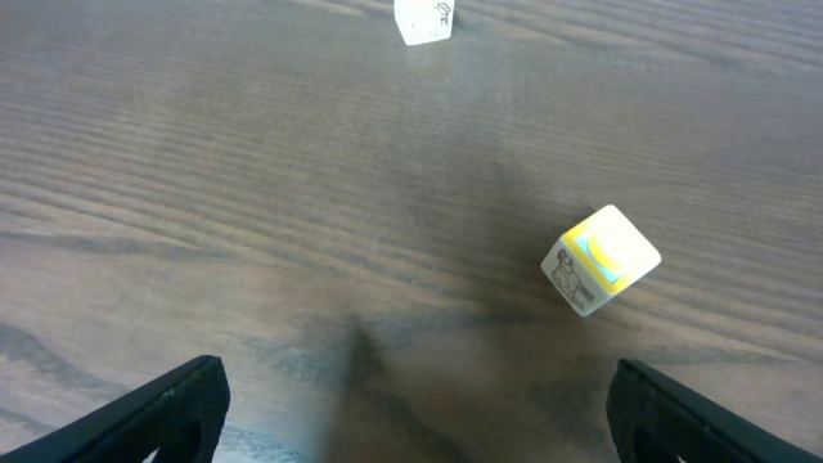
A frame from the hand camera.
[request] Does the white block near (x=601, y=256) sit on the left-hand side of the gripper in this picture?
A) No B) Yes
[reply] A)
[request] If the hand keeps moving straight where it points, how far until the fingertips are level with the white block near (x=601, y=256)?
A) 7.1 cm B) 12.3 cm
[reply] A)
